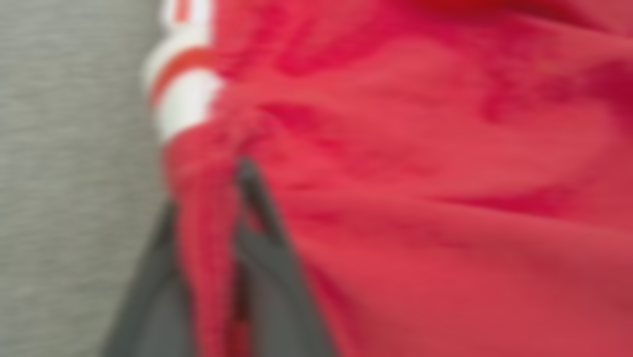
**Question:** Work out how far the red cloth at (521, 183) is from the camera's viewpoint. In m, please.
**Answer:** 0.163 m.

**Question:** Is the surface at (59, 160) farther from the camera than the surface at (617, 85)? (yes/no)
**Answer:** No.

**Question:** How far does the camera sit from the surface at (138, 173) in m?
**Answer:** 0.136 m.

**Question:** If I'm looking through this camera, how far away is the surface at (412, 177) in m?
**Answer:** 0.155 m.

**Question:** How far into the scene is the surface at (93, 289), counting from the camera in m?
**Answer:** 0.115 m.

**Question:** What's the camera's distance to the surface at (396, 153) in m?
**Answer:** 0.158 m.

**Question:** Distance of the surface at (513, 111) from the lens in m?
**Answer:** 0.184 m.

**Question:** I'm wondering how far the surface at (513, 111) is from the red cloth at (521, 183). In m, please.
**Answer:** 0.033 m.

